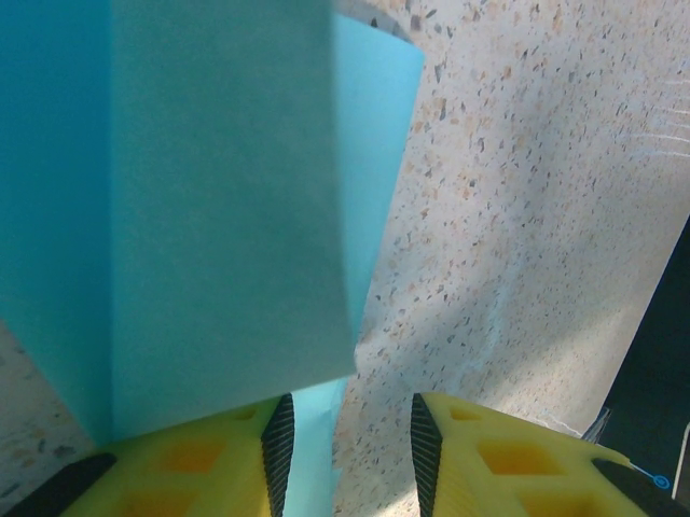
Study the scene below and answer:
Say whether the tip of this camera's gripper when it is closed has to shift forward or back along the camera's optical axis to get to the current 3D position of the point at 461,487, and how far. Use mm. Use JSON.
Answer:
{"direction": "back", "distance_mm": 37}

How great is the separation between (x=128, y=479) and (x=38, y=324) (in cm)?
2.4

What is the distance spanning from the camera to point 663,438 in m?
0.578

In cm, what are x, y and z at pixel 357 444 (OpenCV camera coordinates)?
(0.4, 5.5, 12.4)

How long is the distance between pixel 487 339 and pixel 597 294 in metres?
0.161

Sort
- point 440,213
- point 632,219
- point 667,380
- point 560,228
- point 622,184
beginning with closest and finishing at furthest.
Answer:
1. point 440,213
2. point 560,228
3. point 622,184
4. point 632,219
5. point 667,380

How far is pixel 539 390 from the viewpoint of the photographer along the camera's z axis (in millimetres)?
263

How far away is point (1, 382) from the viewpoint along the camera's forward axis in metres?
0.053

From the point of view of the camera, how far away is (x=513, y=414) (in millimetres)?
240

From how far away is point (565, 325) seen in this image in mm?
250

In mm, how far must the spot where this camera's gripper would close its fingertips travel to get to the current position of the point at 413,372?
45

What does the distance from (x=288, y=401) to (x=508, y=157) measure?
9.4 cm

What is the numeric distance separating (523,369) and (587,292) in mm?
76

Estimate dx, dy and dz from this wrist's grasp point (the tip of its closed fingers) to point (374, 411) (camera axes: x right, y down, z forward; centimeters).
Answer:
(0.8, 1.1, 3.1)

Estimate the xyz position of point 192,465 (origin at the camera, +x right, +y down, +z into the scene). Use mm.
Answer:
(-24, 32, 65)

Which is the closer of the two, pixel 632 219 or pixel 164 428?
pixel 164 428

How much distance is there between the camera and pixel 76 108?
48mm

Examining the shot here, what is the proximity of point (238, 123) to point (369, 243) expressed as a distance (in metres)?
0.040

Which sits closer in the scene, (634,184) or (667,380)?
(634,184)

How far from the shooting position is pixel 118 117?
2.02 inches

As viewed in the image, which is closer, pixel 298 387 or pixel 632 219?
pixel 298 387

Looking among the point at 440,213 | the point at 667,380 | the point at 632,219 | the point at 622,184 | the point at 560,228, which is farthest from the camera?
the point at 667,380

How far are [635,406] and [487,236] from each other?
0.634 metres

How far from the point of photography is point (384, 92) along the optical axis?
7.9 cm

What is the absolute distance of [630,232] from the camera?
286 millimetres

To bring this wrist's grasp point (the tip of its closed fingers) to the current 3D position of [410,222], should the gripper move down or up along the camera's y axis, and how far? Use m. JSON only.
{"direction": "up", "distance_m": 0.043}

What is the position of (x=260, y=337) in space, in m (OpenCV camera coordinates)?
(-0.015, 0.015, 0.077)
